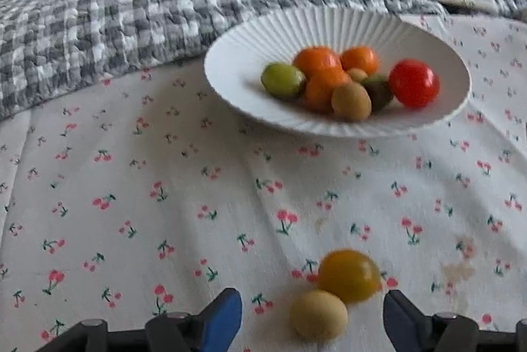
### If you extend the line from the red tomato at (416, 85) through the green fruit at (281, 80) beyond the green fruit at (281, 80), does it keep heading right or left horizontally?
Left.

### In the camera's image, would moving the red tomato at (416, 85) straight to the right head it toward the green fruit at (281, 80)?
No.

